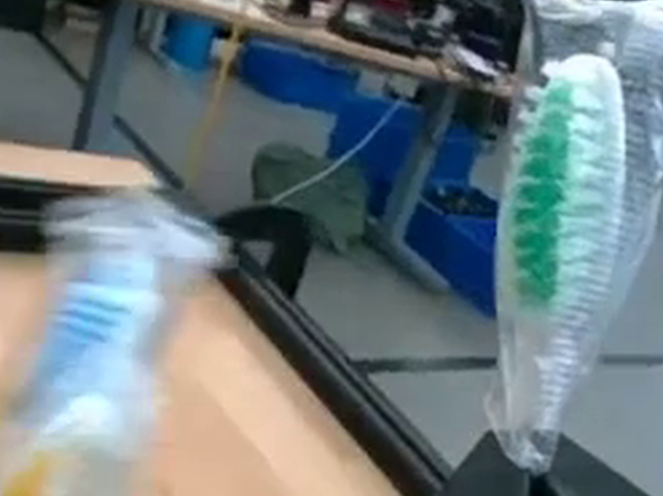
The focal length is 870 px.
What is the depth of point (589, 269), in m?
0.096
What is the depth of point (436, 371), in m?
2.594
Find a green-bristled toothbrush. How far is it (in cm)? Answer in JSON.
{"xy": [559, 215], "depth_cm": 9.6}
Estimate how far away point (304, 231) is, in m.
0.669
